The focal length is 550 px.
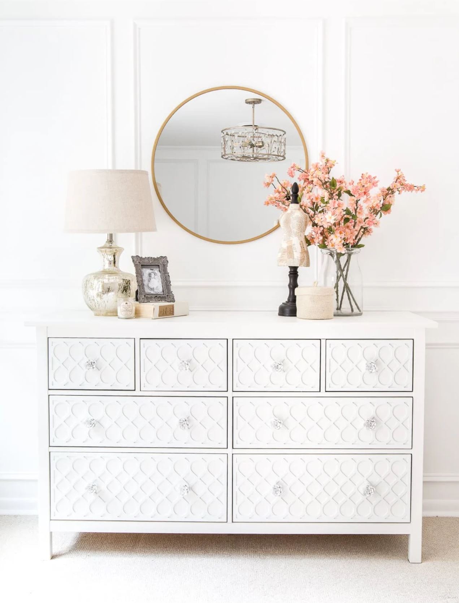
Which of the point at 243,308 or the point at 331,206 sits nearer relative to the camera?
the point at 331,206

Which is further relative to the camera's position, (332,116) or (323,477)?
(332,116)

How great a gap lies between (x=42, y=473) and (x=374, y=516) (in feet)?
4.30

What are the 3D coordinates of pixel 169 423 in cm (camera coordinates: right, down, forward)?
(-23, 47, 213)

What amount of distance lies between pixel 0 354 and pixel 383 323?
178 cm

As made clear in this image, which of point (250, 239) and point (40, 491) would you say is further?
point (250, 239)

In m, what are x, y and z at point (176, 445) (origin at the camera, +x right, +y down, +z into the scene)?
(-0.21, 0.56, 2.13)

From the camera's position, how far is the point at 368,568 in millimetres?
2139

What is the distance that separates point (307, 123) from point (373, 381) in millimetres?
1222

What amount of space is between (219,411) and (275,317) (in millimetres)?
455

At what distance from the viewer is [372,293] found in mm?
2578

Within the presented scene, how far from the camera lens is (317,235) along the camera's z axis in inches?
89.7

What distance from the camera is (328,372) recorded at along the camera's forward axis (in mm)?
2105

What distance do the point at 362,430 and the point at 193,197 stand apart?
1268 mm

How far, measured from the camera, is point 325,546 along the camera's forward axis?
2.30 metres

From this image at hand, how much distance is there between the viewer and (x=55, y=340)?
2121 millimetres

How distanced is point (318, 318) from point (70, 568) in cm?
138

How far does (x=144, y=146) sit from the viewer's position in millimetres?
2539

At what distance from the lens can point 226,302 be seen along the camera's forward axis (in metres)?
2.60

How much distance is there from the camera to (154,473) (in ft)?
7.00

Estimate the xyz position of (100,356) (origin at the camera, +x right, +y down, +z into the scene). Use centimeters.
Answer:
(-50, 21, 212)
